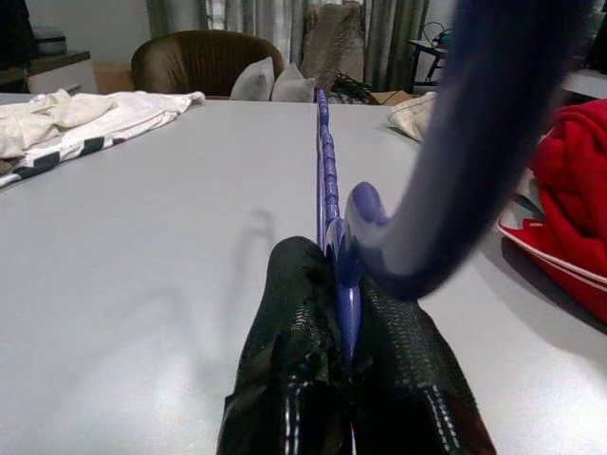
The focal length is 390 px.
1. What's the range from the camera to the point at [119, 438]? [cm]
17.4 centimeters.
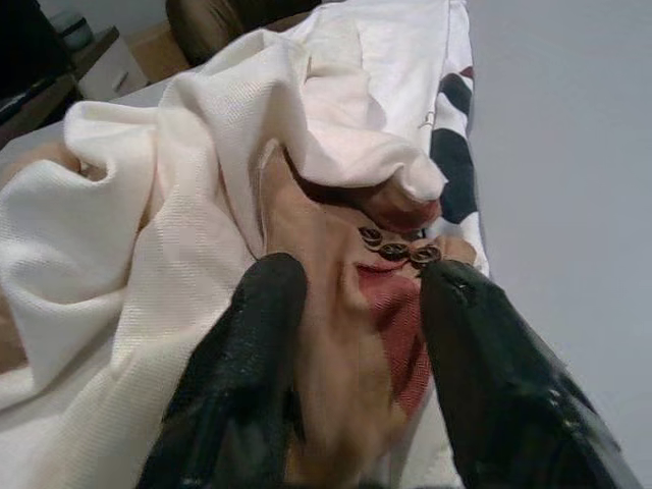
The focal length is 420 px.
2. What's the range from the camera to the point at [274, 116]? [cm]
12.4 centimeters.
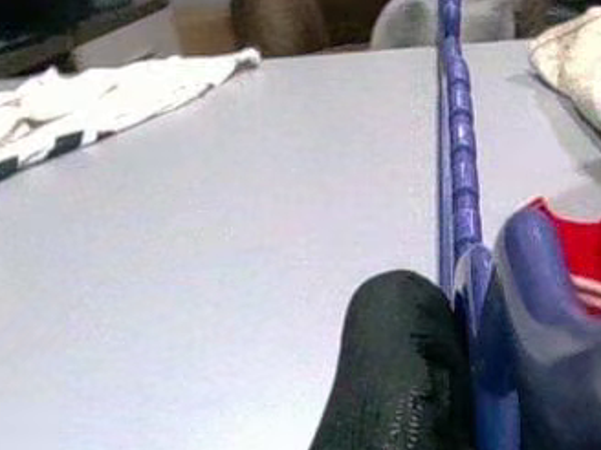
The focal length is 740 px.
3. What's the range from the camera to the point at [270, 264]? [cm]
43.8 centimeters.
